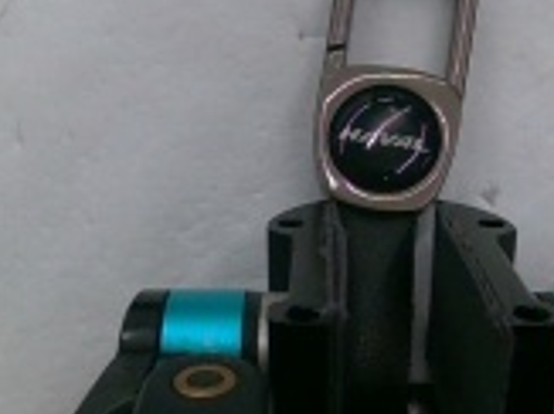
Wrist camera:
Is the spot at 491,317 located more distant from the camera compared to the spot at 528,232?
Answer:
no
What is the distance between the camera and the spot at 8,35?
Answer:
The distance between the lens and the spot at 8,35 is 12 cm.
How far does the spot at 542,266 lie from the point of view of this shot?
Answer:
Along the camera's viewing axis, the spot at 542,266 is 11 cm out.
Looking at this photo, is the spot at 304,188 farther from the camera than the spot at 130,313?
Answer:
yes
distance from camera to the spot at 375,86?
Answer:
The range from the camera to the spot at 375,86 is 9 cm.
